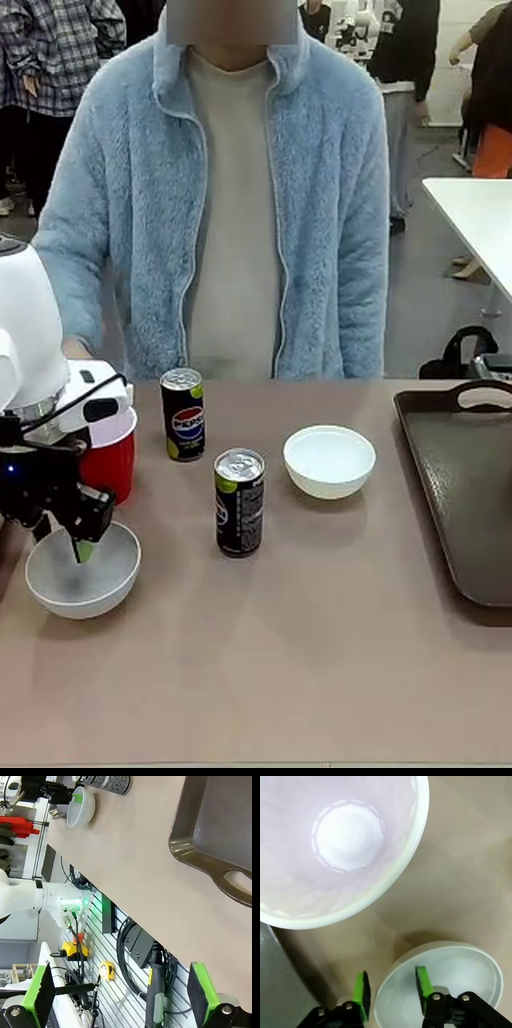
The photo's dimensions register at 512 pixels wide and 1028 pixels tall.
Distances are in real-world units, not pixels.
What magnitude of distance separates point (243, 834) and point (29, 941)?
4.770 metres

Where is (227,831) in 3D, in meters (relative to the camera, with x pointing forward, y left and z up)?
(0.289, -0.128, 0.088)

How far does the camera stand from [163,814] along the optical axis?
40.1cm

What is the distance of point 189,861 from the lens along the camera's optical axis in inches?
12.54

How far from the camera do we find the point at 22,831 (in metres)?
3.566

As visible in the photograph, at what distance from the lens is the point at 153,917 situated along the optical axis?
40.7cm

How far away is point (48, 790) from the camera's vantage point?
0.564 m

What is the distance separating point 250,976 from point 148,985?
0.342m

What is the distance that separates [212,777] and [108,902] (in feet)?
1.867

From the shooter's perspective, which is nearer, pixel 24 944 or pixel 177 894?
pixel 177 894

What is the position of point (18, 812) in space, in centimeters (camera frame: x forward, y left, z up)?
(350.8, 168.3, 141.2)

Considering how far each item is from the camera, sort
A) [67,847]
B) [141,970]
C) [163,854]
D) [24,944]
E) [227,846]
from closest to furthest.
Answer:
[227,846]
[163,854]
[141,970]
[67,847]
[24,944]

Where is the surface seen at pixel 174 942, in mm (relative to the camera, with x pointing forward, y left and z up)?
(362, -71, -59)

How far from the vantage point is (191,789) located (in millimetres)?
320

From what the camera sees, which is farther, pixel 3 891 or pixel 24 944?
pixel 24 944

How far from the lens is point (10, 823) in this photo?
11.119 ft

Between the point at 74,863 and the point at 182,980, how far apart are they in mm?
449

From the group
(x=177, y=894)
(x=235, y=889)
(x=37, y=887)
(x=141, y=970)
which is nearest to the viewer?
(x=235, y=889)

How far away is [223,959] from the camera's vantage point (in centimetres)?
28.6

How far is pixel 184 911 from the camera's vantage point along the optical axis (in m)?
0.349

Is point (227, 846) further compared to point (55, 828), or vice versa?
point (55, 828)

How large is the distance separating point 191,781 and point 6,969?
4.851 meters

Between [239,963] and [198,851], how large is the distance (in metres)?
0.159
